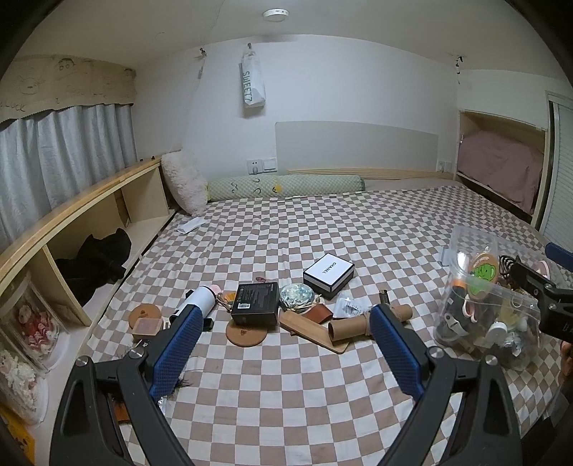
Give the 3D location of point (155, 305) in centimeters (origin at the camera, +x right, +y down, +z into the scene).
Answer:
(-35.3, 16.3, 51.7)

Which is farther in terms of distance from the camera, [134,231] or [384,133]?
[384,133]

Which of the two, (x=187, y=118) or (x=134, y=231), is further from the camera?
(x=187, y=118)

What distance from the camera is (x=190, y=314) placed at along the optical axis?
0.10m

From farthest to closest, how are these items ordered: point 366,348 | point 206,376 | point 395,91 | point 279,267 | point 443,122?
point 443,122, point 395,91, point 279,267, point 366,348, point 206,376

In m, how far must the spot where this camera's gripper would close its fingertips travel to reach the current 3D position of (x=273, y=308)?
0.35

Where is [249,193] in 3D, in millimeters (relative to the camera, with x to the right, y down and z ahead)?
(-185, -284, 1163)

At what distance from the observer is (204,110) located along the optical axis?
1026 millimetres

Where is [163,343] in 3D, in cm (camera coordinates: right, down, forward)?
(-5.2, 4.3, 7.9)

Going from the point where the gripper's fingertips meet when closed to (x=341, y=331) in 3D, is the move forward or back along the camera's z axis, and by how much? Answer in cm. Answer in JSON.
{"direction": "forward", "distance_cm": 28.0}

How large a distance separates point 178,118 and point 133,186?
49.8cm

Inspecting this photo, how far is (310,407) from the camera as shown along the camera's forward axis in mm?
311

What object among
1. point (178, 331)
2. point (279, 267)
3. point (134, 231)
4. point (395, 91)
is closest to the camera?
point (178, 331)

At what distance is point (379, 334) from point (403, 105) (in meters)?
1.52

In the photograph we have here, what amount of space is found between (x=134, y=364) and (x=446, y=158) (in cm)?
188.9

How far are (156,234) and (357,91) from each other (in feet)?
4.36

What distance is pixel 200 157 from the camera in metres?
1.18

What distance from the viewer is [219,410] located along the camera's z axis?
0.982ft

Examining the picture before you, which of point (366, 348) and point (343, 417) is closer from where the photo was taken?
point (343, 417)

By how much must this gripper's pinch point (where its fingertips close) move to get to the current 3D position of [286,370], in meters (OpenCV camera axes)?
(0.006, 0.212, 0.256)

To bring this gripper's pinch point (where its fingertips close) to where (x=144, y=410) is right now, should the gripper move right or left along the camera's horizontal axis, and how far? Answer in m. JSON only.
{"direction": "left", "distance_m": 0.044}

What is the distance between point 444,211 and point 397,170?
49.1cm

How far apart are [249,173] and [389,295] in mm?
1036

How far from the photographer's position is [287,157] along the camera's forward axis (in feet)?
4.00

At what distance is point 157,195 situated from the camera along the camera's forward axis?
91.2cm

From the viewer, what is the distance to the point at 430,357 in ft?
0.22

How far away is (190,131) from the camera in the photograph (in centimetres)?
108.2
